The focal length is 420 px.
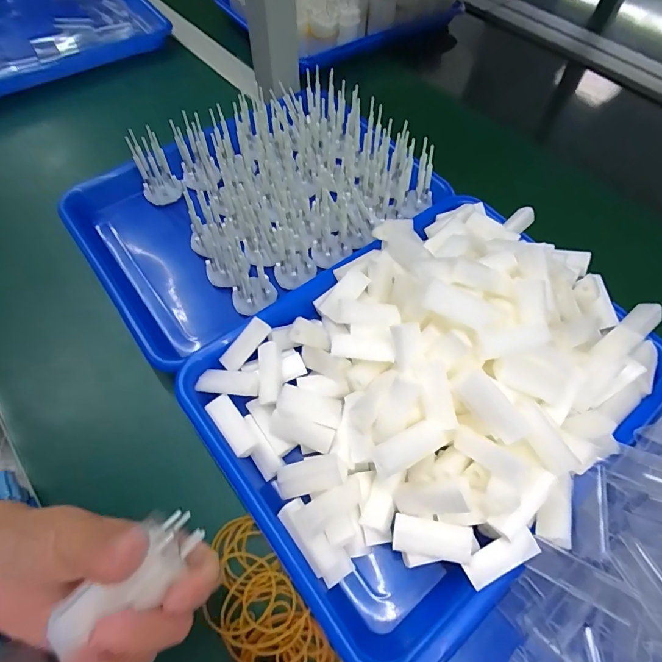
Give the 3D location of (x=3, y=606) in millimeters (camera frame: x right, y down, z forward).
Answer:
(-167, 140, 212)

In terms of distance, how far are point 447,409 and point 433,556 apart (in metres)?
0.087

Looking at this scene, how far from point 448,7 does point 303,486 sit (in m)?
0.738

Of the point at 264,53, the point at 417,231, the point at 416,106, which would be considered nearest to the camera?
the point at 417,231

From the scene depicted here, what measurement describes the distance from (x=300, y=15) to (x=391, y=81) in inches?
7.62

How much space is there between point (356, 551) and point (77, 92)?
70.1 centimetres

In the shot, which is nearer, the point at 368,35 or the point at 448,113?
the point at 368,35

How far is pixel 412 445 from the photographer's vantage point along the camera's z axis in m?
0.263

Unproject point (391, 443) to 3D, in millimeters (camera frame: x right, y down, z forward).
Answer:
(37, 69, 256)

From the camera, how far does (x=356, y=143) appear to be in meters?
0.450

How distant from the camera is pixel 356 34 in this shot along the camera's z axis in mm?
588

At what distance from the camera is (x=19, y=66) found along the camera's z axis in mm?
564

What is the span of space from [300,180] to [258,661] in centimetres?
40.5

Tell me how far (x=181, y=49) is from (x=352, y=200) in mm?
413

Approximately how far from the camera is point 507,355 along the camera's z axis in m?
0.273

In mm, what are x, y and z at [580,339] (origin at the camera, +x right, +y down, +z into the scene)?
(187, 7, 312)

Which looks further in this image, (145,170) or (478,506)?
(145,170)

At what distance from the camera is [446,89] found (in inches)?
29.76

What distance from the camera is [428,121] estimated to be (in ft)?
2.600

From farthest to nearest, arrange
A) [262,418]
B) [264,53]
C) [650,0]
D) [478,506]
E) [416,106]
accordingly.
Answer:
[650,0]
[416,106]
[264,53]
[262,418]
[478,506]

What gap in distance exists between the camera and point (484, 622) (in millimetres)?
260

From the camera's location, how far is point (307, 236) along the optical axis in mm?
413

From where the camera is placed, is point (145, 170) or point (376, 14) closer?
point (145, 170)
